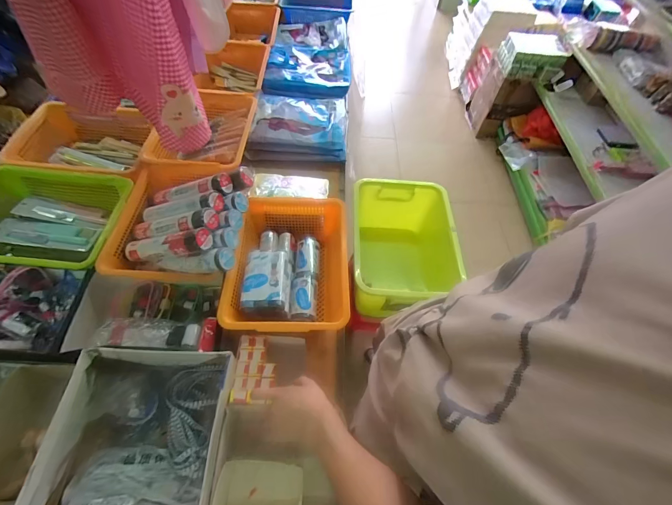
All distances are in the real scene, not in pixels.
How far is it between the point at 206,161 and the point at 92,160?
396mm

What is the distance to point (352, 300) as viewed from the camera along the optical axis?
1.44m

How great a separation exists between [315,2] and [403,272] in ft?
4.62

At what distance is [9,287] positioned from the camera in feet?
2.28

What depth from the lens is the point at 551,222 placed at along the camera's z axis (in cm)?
177.3

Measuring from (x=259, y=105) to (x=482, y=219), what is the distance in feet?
4.62

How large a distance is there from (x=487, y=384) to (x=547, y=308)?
0.08 meters

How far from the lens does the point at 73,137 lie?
1.03 meters

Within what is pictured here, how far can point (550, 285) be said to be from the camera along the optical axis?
0.913ft

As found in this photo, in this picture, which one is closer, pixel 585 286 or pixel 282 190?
pixel 585 286

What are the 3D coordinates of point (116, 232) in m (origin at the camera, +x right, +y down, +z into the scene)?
(-0.537, -0.050, 0.782)

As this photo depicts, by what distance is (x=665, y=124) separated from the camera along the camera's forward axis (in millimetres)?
1551

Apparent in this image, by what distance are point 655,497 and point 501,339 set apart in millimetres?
130

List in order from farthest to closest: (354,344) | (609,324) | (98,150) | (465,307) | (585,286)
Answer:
(354,344), (98,150), (465,307), (585,286), (609,324)

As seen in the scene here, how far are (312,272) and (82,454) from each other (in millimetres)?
577

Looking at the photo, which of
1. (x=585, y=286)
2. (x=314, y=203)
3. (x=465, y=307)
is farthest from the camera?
(x=314, y=203)

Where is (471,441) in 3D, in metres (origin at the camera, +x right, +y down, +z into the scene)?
(0.103, 0.143, 0.242)

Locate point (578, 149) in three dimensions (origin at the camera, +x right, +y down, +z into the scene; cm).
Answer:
(138.3, -58.9, 182.1)

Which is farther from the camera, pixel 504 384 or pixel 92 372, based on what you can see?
pixel 92 372

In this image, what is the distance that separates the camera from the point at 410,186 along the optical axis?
123.8 centimetres

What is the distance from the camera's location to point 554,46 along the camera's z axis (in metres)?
1.97

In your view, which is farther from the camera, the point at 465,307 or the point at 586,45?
the point at 586,45

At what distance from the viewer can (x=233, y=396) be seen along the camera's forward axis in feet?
2.04
